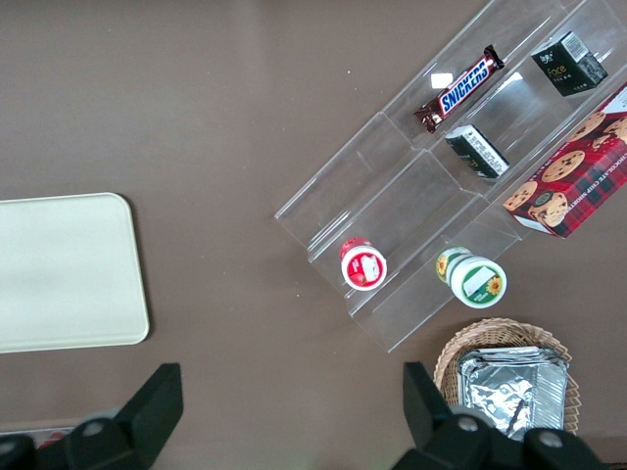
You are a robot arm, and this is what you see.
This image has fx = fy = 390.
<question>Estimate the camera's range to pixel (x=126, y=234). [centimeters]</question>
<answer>62.8 cm</answer>
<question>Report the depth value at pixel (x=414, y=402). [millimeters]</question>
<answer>122 mm</answer>
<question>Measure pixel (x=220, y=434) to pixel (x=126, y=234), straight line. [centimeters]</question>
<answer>38.3 cm</answer>
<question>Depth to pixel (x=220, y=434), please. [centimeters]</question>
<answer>68.9 cm</answer>
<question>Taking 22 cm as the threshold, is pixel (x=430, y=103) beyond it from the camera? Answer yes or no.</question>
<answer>yes</answer>
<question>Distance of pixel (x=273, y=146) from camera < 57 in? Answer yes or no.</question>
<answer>yes</answer>
